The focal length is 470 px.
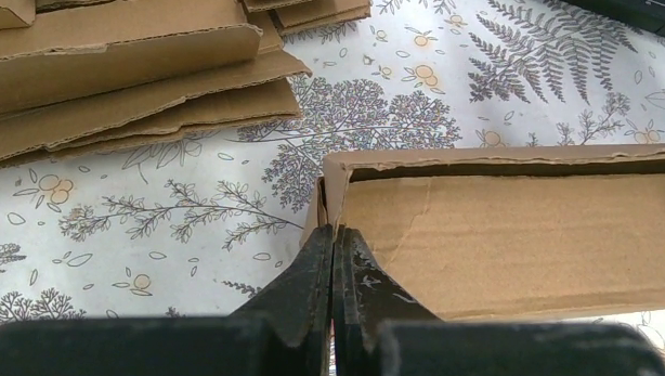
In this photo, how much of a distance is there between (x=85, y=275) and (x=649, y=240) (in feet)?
0.800

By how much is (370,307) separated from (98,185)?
0.678 ft

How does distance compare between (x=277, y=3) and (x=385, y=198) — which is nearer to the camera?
(x=385, y=198)

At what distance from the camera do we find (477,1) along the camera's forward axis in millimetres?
320

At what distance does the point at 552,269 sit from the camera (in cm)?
15.9

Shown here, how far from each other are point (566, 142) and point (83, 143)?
270 millimetres

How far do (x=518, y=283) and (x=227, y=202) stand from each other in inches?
5.98

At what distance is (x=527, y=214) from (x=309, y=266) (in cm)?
9.8

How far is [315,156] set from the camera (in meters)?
0.263

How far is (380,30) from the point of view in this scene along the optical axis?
300 mm

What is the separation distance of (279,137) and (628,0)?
25.9cm

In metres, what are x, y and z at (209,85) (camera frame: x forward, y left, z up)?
(0.214, 0.056, 0.047)

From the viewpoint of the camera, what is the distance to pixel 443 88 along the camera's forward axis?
29.1 centimetres

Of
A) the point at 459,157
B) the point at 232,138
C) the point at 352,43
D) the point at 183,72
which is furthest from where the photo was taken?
the point at 352,43

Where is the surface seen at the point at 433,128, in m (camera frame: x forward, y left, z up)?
(0.280, -0.061, 0.036)

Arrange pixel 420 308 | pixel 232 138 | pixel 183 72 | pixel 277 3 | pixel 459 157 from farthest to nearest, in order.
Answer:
pixel 232 138
pixel 277 3
pixel 183 72
pixel 459 157
pixel 420 308

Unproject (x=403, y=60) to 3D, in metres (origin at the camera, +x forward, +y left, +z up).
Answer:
(0.295, -0.045, 0.082)

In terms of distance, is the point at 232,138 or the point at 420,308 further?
the point at 232,138

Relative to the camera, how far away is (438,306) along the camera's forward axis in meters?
0.153

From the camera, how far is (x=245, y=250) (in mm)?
240

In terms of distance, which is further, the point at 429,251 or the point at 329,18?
the point at 329,18

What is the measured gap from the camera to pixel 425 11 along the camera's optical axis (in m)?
0.311

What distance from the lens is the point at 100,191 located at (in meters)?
0.242
